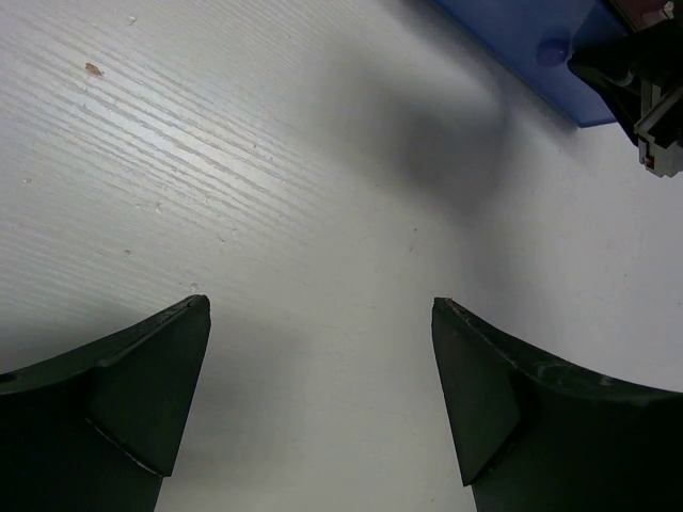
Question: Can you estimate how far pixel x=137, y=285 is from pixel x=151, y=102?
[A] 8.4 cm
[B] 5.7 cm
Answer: A

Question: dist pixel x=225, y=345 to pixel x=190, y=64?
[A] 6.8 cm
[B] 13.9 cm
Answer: B

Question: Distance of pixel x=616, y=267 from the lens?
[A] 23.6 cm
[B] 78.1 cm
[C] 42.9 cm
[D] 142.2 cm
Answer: C

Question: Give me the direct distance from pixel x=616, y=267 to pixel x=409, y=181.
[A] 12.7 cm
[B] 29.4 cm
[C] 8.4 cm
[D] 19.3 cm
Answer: B

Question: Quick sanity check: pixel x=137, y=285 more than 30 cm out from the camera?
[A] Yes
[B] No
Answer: B

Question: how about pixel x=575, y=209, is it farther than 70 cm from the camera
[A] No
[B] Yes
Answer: A

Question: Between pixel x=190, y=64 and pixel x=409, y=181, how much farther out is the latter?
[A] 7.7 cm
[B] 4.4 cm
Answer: A

